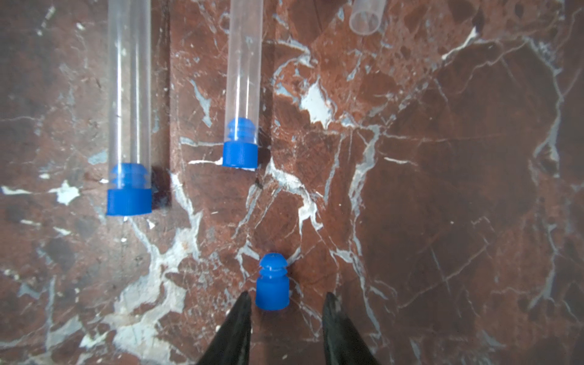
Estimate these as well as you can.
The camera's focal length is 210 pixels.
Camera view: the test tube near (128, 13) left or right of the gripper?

Left.

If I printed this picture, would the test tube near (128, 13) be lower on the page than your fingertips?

No.

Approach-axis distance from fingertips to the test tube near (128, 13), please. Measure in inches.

2.1 in.

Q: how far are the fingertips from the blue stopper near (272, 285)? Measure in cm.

1.0 cm.

